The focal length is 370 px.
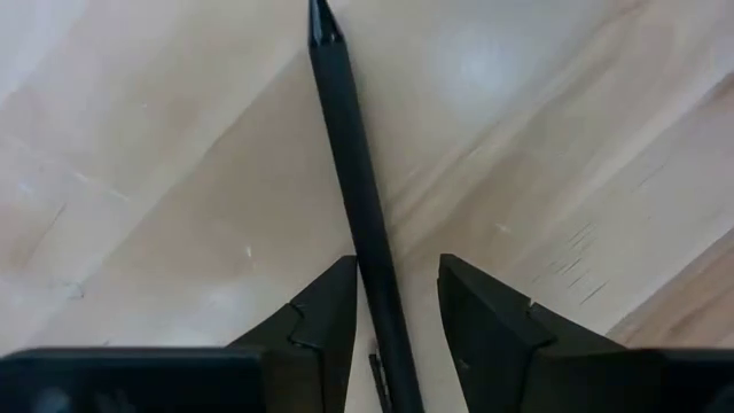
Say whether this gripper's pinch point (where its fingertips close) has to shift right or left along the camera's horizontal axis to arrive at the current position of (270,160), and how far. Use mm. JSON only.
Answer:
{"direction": "left", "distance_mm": 38}

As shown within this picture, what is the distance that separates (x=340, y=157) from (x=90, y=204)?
0.07 metres

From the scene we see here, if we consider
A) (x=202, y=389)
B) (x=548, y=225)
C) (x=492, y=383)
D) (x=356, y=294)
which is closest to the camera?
(x=202, y=389)

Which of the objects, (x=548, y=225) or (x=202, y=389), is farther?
(x=548, y=225)

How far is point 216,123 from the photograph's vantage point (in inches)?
3.97

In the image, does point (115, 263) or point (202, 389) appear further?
point (115, 263)

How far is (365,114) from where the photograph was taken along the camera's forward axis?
104 millimetres

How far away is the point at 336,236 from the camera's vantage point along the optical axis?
111 millimetres

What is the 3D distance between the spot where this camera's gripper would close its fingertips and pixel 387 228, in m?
0.01

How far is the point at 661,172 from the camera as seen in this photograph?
11.5cm

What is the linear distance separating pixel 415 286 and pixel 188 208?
0.07 meters

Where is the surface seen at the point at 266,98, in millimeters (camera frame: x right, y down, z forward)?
(-28, -30, 101)

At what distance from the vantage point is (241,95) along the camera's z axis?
0.10 m

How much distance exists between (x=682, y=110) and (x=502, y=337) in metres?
0.10

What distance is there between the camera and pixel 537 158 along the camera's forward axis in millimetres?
111

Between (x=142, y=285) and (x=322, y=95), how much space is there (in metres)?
0.08

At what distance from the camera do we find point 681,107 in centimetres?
11.1

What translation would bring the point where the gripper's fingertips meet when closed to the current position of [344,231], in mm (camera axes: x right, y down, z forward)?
(-18, -13, 2)

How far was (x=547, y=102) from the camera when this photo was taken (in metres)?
0.11

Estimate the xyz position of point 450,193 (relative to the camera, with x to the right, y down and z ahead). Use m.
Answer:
(0.024, -0.005, 0.111)

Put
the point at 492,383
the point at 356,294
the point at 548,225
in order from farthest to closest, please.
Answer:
the point at 548,225 → the point at 356,294 → the point at 492,383

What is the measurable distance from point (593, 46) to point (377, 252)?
0.09m

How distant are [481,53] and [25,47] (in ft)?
0.39

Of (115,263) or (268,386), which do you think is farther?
(115,263)

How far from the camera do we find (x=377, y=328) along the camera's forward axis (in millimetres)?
116

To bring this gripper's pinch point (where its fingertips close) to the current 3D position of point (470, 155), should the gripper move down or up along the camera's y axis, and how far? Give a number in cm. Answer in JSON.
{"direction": "up", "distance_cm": 3.5}

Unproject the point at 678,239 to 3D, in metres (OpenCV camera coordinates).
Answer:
(0.102, 0.010, 0.121)
